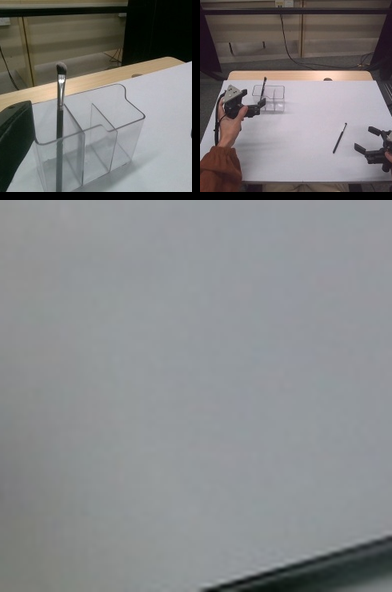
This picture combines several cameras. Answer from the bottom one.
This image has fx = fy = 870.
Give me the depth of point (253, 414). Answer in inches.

10.1 inches or so.

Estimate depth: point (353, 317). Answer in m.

0.284 metres from the camera.

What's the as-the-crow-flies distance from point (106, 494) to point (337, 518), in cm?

Close to 6.4 centimetres.

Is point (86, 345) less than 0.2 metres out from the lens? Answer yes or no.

no

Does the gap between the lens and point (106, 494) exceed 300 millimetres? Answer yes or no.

no

